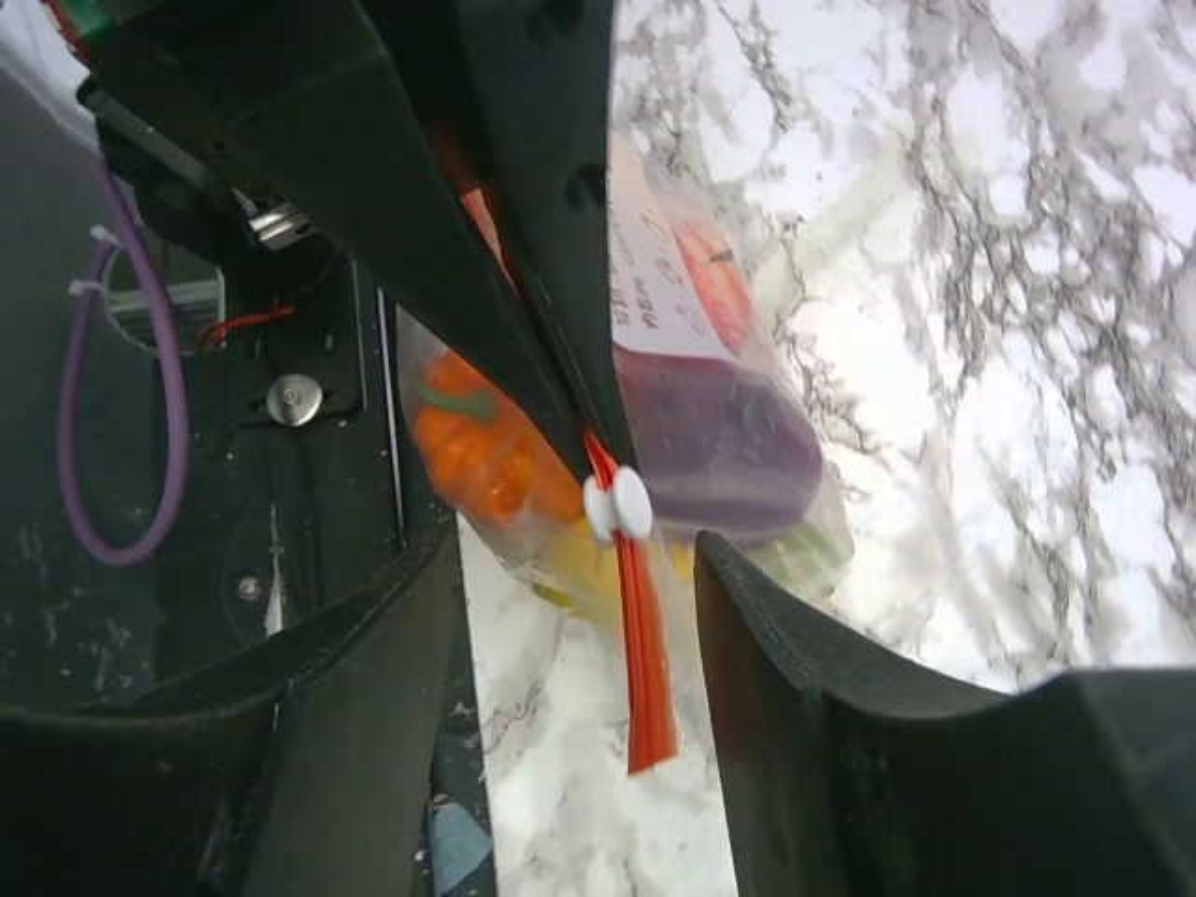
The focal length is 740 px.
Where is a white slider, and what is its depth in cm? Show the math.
Location: (621, 509)
Endpoints: (585, 513), (649, 500)
Apparent size = sqrt((649 - 585)^2 + (513 - 500)^2) = 65 px
Actual size: about 1.4 cm
Distance = focal length * actual size / apparent size = 740 * 1.4 / 65 = 15.9 cm
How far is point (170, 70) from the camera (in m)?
0.09
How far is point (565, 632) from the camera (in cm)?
37.0
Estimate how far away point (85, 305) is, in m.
0.41
